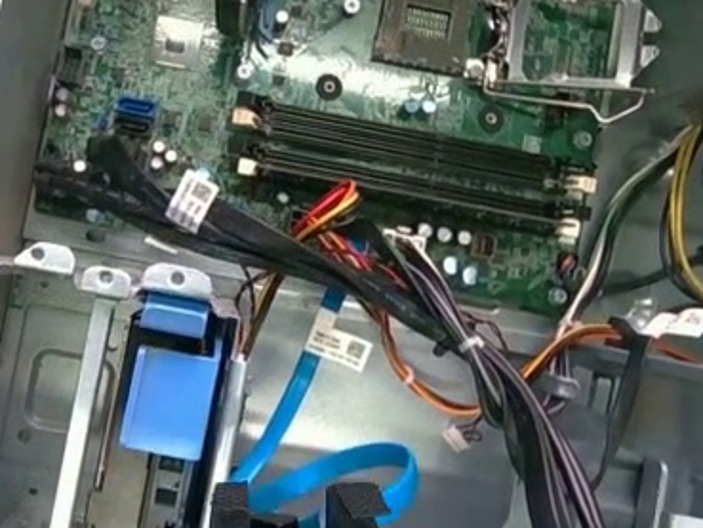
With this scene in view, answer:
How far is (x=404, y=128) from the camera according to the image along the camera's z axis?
33.9 centimetres

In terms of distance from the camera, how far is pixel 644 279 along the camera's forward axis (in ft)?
1.22

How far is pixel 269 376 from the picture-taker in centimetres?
34.9

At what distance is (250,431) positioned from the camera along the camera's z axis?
1.138 ft

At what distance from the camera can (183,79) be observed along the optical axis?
1.080 ft

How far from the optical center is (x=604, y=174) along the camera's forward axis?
0.37 meters

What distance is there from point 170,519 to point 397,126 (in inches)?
7.95

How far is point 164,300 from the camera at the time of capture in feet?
0.63

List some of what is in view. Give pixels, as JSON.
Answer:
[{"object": "blue cable", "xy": [305, 477]}]

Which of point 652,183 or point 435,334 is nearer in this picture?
point 435,334

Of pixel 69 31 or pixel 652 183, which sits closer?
pixel 69 31

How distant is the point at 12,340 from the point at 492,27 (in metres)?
0.26

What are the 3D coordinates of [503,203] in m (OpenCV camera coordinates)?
(0.066, -0.027, 0.344)

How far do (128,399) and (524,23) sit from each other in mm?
254

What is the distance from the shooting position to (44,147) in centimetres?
31.8

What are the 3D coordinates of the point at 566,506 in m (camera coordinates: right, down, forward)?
(0.068, 0.077, 0.258)

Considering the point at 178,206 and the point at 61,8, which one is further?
the point at 61,8

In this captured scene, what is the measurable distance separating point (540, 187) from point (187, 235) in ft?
0.54
